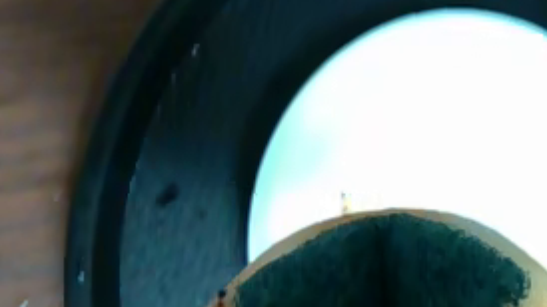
Depth estimate for the point at x=148, y=290, please.
Options: 0.255 m | 0.151 m
=> 0.255 m
Which object, the point at x=530, y=216 or the point at x=68, y=280, has more distance to the camera?
Options: the point at x=530, y=216 | the point at x=68, y=280
=> the point at x=530, y=216
How far does the point at x=270, y=66 lie from the point of view of this shot?
Options: 0.176 m | 0.272 m
=> 0.272 m
Could you estimate how far the point at x=98, y=80 is from the camera?
Options: 0.168 m | 0.419 m | 0.265 m | 0.106 m
=> 0.265 m
depth of the point at x=12, y=32
Options: 0.413 m | 0.168 m | 0.107 m | 0.263 m
=> 0.263 m
What depth would a depth sensor at the camera report for the point at x=96, y=206?
Options: 0.246 m | 0.124 m | 0.488 m
=> 0.246 m
